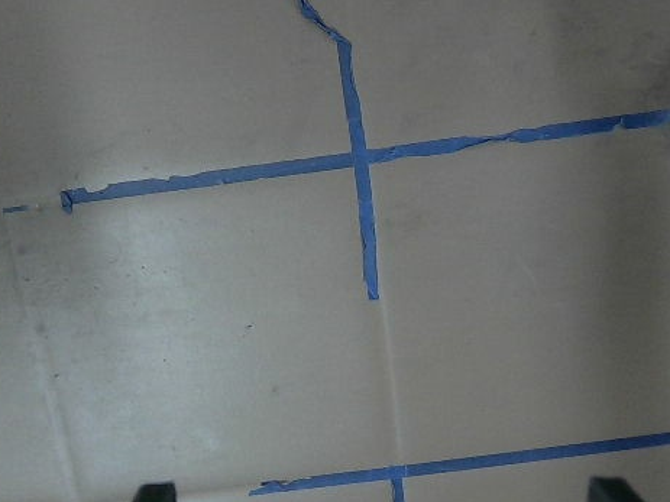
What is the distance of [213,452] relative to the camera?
1.652ft

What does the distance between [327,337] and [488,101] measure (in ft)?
0.655

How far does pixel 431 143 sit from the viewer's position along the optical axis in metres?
0.457

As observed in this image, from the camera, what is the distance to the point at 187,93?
44.7cm

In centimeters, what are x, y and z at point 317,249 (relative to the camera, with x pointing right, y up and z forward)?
(-1.2, 0.1, 47.2)

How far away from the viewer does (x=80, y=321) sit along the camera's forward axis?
480 mm

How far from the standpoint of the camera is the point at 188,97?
17.62 inches

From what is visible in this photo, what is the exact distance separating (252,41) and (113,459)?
32.2cm

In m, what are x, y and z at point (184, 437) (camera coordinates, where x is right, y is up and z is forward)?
(-0.113, -0.140, 0.501)

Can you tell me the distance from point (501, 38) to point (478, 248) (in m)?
0.143

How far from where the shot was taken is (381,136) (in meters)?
0.455

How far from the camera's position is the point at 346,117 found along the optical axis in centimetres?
45.2

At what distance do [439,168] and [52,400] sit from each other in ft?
1.074

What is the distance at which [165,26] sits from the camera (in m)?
0.438

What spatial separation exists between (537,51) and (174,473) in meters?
0.401

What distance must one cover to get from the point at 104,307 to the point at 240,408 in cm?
12.3

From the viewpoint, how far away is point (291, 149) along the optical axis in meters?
0.456

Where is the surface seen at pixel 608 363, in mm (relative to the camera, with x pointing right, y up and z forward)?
(202, -83, 493)

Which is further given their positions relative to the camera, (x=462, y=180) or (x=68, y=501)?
(x=68, y=501)

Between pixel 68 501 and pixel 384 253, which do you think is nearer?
pixel 384 253
